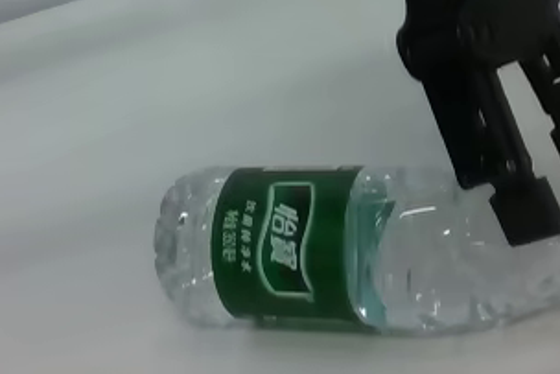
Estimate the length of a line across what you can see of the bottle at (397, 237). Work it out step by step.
Real size ~ 5.8 cm
Edge pixels: (395, 332), (400, 170)
Apparent size = sqrt((400 - 395)**2 + (332 - 170)**2) = 162 px
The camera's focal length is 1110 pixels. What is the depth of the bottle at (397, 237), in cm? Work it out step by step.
Depth = focal length * real size / apparent size = 1110 * 5.8 / 162 = 39.7 cm
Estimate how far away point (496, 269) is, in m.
0.386
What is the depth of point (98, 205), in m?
0.568
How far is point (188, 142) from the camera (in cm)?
61.2
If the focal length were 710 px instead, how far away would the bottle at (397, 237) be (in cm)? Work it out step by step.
Depth = focal length * real size / apparent size = 710 * 5.8 / 162 = 25.4 cm
